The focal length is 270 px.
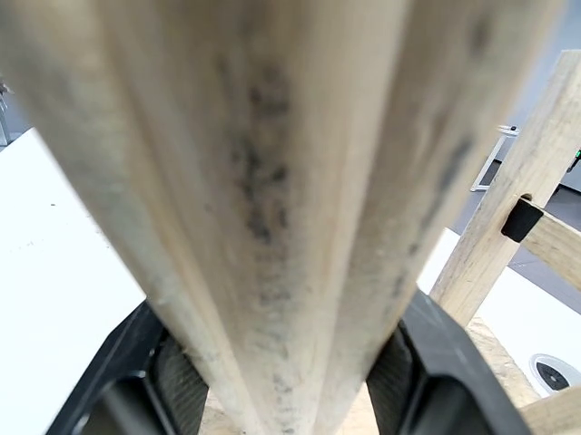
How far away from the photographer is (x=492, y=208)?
0.493 feet

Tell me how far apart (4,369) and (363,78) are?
10.64 inches

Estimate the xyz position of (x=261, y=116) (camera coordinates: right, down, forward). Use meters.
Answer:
(-0.003, -0.014, 0.032)

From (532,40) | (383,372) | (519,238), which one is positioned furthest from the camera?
(519,238)

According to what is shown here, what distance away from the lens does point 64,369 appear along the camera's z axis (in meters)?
0.184

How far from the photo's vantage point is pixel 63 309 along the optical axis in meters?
0.221

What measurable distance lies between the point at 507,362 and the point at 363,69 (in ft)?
0.895

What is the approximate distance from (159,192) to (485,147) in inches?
1.81

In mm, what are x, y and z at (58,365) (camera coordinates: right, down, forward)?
(-156, 90, 185)

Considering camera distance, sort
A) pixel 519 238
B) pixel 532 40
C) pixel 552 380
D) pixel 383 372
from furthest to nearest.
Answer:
pixel 552 380, pixel 519 238, pixel 383 372, pixel 532 40

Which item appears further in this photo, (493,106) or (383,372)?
(383,372)

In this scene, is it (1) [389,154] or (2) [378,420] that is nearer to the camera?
(1) [389,154]

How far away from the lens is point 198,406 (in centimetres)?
7.0

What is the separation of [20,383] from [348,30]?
259 mm

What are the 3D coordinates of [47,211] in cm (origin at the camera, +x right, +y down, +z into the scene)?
(-28.6, -2.6, 32.6)

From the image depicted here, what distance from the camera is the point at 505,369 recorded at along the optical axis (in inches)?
8.25

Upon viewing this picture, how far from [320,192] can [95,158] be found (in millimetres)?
30

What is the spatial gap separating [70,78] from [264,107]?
0.023 meters

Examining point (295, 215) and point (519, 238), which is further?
point (519, 238)

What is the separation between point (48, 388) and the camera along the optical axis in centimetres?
17.3

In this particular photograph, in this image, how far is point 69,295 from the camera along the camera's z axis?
0.764 ft

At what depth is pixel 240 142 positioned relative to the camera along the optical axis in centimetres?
3.3

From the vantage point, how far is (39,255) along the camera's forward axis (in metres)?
0.266
